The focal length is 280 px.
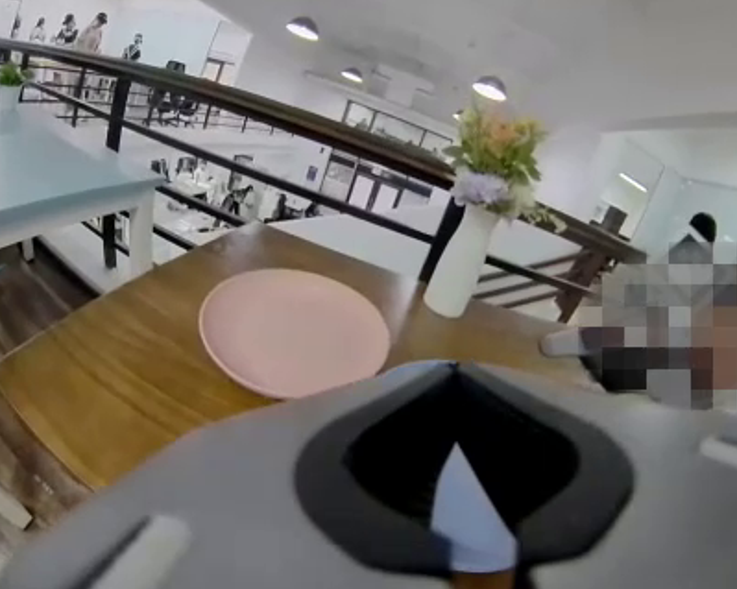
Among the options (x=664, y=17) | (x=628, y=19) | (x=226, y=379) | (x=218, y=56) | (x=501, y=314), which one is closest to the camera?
(x=226, y=379)

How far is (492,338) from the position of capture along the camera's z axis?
0.532 meters

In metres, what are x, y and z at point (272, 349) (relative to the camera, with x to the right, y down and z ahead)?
(-0.123, 0.072, 0.369)

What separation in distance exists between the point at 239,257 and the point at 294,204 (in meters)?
7.424

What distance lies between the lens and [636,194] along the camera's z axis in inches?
95.55

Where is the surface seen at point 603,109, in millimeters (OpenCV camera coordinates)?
(2502, -1956, 1851)

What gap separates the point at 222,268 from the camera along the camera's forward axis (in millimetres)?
482

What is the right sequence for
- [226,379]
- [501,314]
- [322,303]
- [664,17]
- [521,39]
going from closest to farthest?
1. [226,379]
2. [322,303]
3. [501,314]
4. [664,17]
5. [521,39]

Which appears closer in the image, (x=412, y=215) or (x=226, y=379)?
(x=226, y=379)

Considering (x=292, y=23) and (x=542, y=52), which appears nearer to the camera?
(x=542, y=52)

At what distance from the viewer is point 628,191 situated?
2439 millimetres

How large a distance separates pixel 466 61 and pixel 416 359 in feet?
18.646

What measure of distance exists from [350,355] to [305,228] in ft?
7.651

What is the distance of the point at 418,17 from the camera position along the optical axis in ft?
10.033

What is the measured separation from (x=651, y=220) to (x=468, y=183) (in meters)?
4.276

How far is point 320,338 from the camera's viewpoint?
0.412m

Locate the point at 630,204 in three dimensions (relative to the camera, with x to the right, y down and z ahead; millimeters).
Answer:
(3487, -1067, 2511)

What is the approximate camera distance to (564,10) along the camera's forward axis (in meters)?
1.579

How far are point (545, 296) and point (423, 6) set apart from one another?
455.3 centimetres

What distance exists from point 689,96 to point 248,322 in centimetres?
283.0

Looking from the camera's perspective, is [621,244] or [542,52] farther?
[542,52]

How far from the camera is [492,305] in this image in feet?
2.178

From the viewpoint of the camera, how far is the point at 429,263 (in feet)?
2.868
